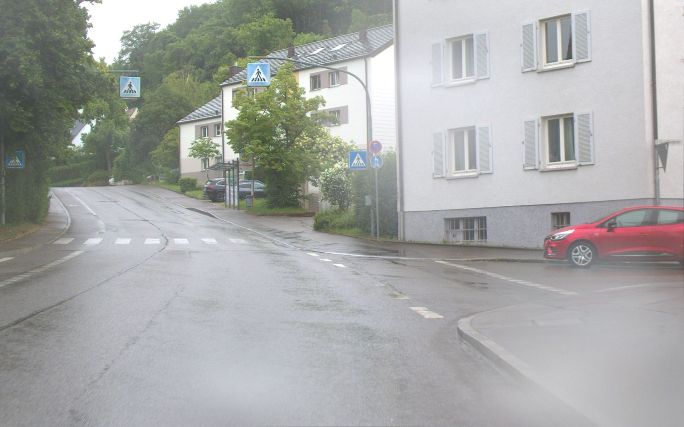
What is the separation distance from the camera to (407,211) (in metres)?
38.9

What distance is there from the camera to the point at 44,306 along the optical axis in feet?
53.5

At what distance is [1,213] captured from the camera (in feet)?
128

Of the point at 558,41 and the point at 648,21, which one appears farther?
the point at 558,41

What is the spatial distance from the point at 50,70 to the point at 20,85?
5.85 ft

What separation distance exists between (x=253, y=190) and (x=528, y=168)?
4606cm

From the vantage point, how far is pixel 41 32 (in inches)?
1561

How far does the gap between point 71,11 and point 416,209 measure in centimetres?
1424

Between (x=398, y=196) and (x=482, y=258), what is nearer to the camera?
(x=482, y=258)

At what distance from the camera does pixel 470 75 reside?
132ft

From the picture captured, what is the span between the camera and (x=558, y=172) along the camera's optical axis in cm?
3383

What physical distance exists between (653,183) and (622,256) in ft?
15.3

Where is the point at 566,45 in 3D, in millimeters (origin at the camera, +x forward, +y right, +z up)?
(36071, 6713, 4814)

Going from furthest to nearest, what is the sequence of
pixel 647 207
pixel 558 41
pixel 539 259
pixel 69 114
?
1. pixel 69 114
2. pixel 558 41
3. pixel 539 259
4. pixel 647 207

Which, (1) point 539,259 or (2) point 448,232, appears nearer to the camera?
(1) point 539,259

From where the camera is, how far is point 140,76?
45346mm

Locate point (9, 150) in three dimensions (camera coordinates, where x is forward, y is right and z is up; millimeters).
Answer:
(41314, -11184, 1971)

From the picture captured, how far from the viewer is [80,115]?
47641 mm

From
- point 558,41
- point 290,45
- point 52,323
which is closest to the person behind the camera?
point 52,323

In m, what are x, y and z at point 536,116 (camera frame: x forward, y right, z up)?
(34.43, 5.56, 2.59)

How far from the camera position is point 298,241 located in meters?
40.2

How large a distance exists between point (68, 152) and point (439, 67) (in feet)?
64.1

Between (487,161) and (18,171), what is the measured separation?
1832cm
